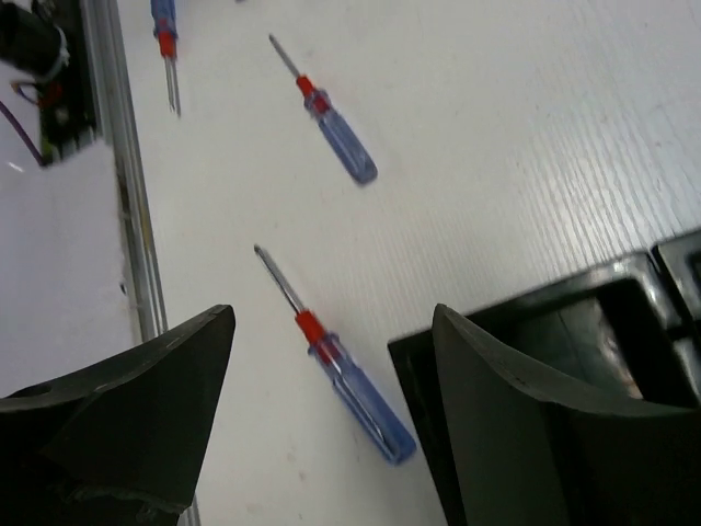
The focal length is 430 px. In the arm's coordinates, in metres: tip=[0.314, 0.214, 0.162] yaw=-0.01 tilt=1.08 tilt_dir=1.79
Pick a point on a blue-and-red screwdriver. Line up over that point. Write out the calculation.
Blue-and-red screwdriver: pixel (351, 388)
Going straight down, the gripper lands at: (428, 326)
Gap right in the image: about -0.050 m
Gap up in the image: about -0.041 m
Image right, in the arm's axes = (cos(yaw), sin(yaw)) = (cos(-0.01), sin(-0.01)) = (1.000, -0.010)
Image up, in the arm's axes = (-sin(yaw), cos(yaw)) = (0.010, 1.000)
Move = gap right * image right + gap up * image up = -0.050 * (1.000, -0.010) + (-0.041) * (0.010, 1.000) = (-0.050, -0.041) m
Target = tip + move = (0.314, 0.214) + (-0.050, -0.041) = (0.264, 0.173) m
Distance to move = sqrt((-0.050)^2 + (-0.041)^2) = 0.065 m
Lined up already (within 0.02 m)? 0.065 >= 0.02, so no
